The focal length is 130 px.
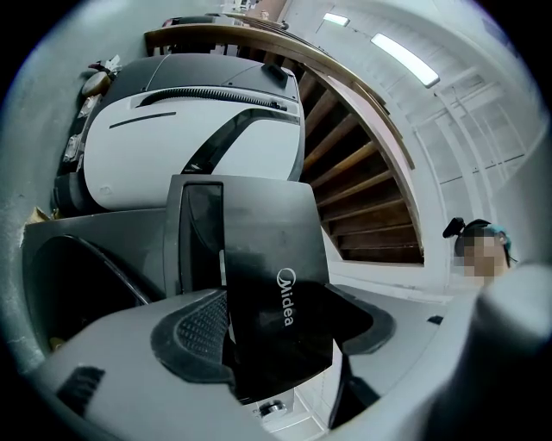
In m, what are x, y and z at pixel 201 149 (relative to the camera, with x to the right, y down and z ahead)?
(-0.209, -0.207, 0.315)

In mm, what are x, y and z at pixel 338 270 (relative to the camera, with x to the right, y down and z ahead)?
(1015, 773, 1882)

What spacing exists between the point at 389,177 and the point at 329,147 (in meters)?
0.654

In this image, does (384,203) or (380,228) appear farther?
(380,228)

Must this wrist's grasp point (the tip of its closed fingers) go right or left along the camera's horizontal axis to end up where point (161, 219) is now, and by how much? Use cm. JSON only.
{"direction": "left", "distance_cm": 18.3}

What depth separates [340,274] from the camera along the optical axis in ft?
6.072

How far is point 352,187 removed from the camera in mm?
1179

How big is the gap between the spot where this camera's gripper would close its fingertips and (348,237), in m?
1.977

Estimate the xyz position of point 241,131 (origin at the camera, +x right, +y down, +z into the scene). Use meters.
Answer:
(-0.104, -0.281, 0.349)

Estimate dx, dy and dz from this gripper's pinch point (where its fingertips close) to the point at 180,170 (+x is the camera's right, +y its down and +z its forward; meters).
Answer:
(-0.270, -0.198, 0.193)

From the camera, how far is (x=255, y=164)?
0.401m

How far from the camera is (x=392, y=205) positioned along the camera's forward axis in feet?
3.387

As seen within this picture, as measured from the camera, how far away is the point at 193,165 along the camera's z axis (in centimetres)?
32.1

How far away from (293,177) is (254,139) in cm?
19.8

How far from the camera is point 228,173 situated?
1.234 feet

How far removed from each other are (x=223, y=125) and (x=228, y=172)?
14.7cm

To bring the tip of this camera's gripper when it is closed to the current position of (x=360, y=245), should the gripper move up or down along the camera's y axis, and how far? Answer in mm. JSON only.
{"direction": "down", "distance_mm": 274}

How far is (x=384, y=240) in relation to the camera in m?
1.229

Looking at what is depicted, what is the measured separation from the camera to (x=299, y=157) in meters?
0.456

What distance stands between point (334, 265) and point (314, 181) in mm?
1387

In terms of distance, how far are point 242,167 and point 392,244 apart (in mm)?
1638

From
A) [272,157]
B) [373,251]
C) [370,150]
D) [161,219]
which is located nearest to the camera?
[161,219]

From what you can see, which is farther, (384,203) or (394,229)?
(394,229)

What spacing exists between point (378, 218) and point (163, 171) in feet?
5.522

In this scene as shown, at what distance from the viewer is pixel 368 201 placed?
115.5cm

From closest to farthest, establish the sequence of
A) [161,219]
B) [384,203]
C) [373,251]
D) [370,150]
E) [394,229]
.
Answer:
1. [161,219]
2. [370,150]
3. [384,203]
4. [394,229]
5. [373,251]

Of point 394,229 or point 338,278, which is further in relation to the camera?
point 338,278
